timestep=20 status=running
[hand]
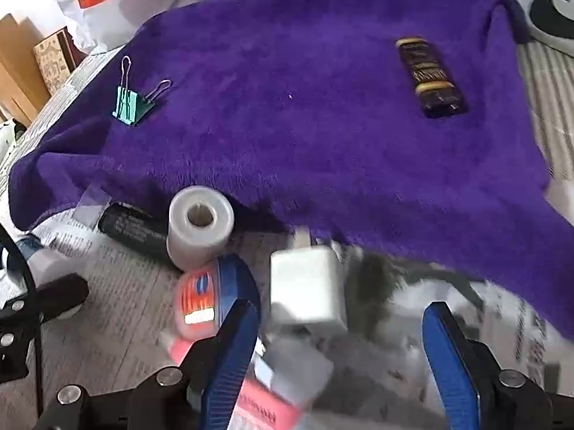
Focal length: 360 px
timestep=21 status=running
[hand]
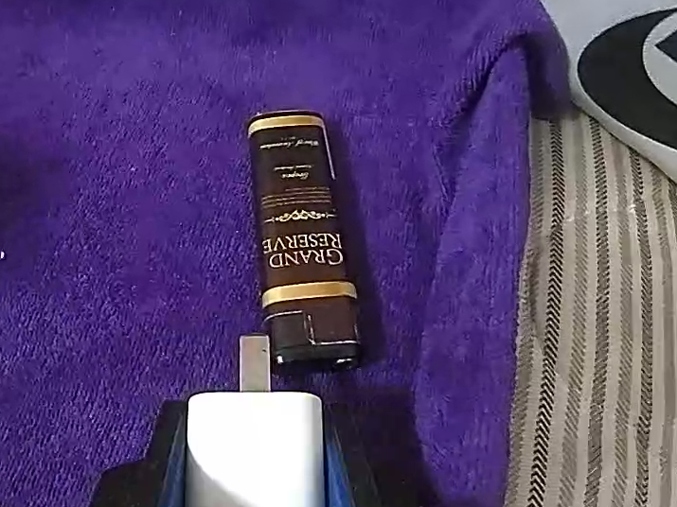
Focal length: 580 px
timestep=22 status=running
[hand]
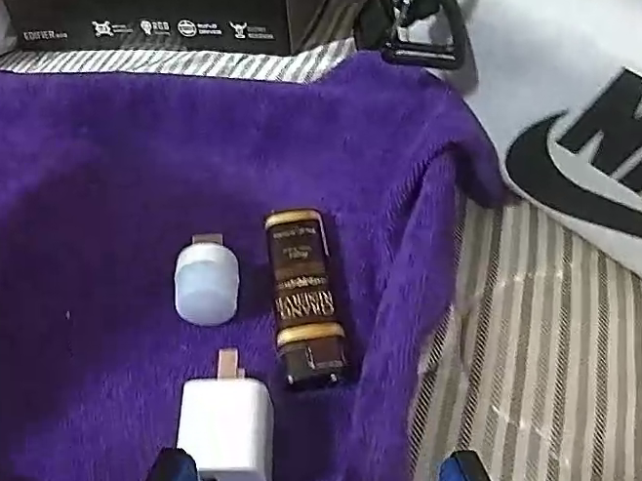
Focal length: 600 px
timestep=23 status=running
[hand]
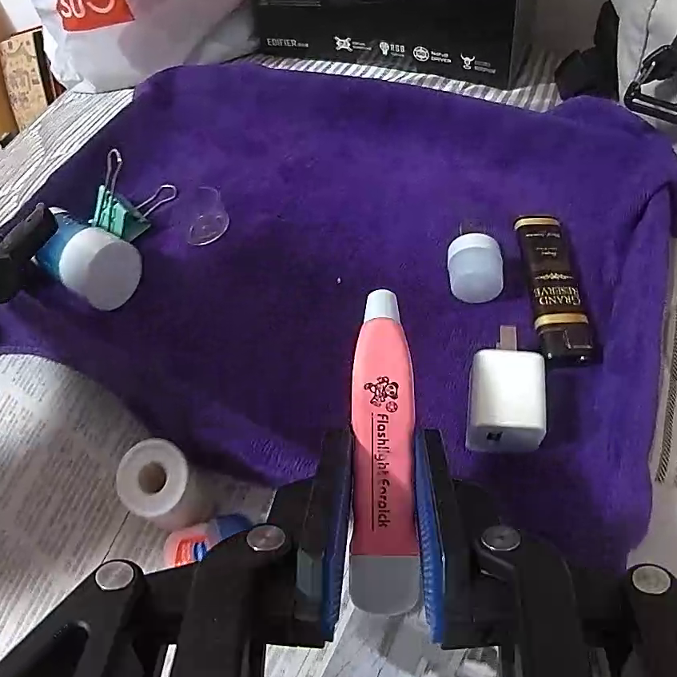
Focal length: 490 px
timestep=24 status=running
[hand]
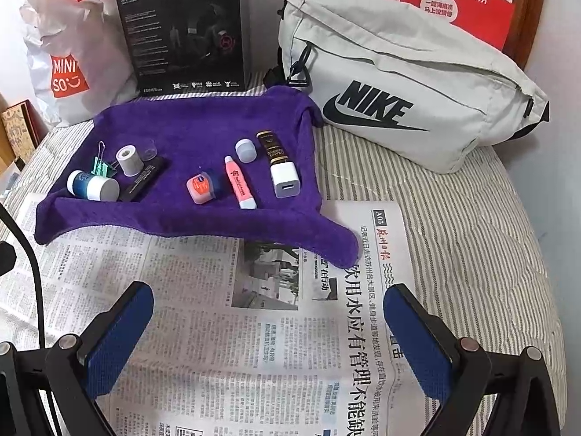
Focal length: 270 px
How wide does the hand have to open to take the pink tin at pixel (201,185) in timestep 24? 4.0 cm
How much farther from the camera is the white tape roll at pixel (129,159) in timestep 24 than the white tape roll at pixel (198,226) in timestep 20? 16.2 cm
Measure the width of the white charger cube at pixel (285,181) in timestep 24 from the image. 2.8 cm
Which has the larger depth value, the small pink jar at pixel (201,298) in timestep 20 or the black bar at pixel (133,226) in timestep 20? the black bar
